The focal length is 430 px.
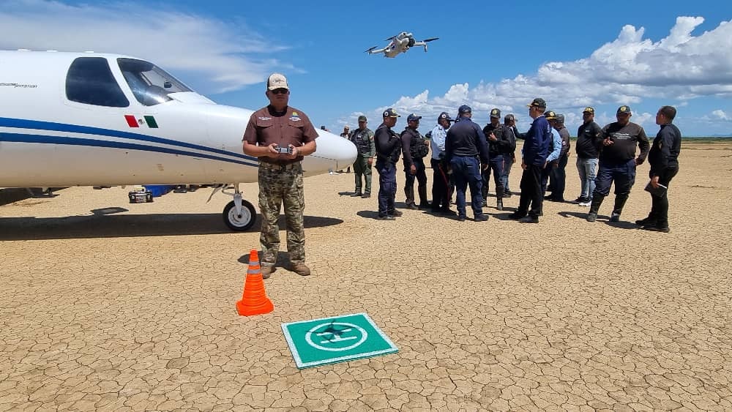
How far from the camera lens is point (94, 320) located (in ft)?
12.6

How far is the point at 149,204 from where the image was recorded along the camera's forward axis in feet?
34.9

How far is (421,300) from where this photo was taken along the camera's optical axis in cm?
428

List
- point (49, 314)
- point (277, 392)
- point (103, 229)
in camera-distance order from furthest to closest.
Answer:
point (103, 229) > point (49, 314) > point (277, 392)

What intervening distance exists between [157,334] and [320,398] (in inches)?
67.7

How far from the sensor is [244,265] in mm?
5430

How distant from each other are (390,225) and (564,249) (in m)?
3.02

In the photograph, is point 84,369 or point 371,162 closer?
point 84,369

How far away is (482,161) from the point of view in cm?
848

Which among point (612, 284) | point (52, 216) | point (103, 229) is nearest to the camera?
point (612, 284)

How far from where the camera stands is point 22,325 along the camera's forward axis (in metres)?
3.77

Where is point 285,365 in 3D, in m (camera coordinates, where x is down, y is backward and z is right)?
(1.15, -3.07, -0.58)

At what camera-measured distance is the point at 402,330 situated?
11.9 feet

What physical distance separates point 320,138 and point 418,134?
322cm

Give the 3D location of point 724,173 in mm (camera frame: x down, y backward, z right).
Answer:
(-1444, -18641, 15707)

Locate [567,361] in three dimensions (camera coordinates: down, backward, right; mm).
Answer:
(1148, -3131, 1485)

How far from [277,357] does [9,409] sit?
1625 mm

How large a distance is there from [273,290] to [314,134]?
182cm

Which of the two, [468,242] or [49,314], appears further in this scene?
[468,242]

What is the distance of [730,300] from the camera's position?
14.0 feet

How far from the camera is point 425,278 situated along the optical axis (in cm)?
493

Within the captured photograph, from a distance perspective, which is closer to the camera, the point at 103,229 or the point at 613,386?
the point at 613,386

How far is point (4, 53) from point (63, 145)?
6.09ft
